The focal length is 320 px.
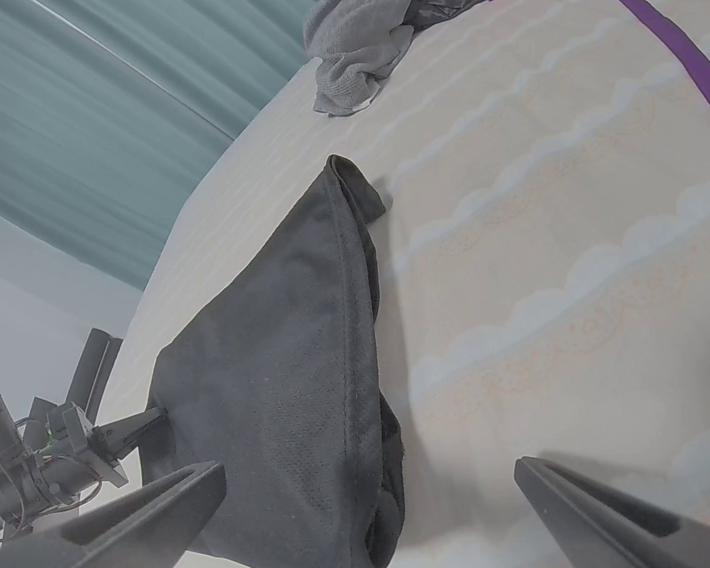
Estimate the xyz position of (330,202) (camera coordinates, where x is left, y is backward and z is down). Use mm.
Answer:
(16, -205, -53)

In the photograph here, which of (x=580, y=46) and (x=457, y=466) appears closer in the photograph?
(x=457, y=466)

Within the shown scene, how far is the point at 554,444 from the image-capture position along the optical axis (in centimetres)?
8.7

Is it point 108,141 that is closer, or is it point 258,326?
point 258,326

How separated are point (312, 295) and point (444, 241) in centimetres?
8.0

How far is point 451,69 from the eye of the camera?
265 millimetres

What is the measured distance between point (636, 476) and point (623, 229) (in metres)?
0.090

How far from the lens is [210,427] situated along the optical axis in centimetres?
20.1

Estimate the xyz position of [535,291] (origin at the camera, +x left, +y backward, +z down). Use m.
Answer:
(-0.074, -0.120, 0.002)

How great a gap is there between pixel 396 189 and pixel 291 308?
0.112 meters

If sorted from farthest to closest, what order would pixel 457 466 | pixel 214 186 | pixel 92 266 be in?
1. pixel 92 266
2. pixel 214 186
3. pixel 457 466

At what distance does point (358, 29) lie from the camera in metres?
0.342

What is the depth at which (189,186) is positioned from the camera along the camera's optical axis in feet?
5.914

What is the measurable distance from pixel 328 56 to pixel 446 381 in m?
0.384

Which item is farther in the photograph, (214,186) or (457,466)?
(214,186)

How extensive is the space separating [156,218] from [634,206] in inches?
94.03

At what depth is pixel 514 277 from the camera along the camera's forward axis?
0.129 m

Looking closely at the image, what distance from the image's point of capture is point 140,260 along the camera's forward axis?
7.213 feet

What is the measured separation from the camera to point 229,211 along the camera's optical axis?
0.579 m

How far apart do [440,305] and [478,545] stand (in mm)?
103

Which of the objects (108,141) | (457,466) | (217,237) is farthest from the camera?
(108,141)

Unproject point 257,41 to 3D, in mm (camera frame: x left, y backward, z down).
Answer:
(451, -1254, -1128)

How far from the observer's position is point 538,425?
0.094 m
